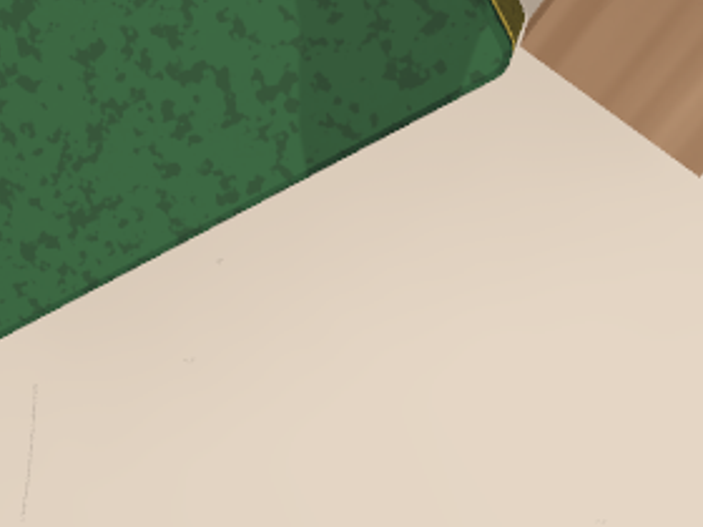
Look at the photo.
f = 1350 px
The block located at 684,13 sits 16cm from the camera.
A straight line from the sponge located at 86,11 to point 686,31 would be 7cm long.
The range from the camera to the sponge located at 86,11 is 15cm.
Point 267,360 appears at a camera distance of 21cm.
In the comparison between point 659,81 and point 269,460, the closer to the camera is point 659,81.
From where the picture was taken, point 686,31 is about 16cm away.
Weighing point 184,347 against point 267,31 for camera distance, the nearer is point 267,31.
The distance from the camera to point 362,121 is 15cm.
